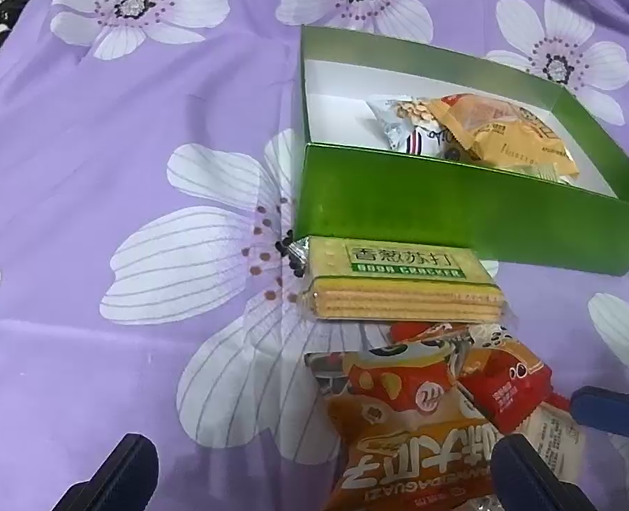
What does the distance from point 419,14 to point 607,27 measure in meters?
0.30

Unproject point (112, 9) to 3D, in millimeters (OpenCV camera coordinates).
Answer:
(-259, -329, 449)

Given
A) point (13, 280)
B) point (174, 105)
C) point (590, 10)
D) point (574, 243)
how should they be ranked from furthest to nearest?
point (590, 10), point (174, 105), point (574, 243), point (13, 280)

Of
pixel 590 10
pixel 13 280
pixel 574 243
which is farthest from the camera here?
pixel 590 10

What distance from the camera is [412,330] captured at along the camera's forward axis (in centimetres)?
20.5

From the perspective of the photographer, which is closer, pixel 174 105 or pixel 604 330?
pixel 604 330

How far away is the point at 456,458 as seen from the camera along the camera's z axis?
0.13m

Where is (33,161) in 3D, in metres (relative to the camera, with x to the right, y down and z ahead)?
(-0.209, -0.077, 0.267)

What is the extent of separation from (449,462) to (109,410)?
14.2 cm

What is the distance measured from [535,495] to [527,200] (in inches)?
7.50

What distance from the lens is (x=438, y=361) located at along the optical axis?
14.9cm

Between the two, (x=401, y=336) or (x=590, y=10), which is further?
(x=590, y=10)

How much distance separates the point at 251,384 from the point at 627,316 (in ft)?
0.88

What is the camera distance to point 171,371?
184mm

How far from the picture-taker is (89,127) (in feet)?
0.98

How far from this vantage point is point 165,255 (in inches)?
9.07

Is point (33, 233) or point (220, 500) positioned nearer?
point (220, 500)

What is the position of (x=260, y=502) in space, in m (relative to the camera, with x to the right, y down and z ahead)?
(-0.022, 0.096, 0.148)

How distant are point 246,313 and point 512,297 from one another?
6.41 inches

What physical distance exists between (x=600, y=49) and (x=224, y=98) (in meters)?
0.54

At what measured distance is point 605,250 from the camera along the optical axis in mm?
261

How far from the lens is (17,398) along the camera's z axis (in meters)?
0.16

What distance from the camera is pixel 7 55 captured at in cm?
37.4
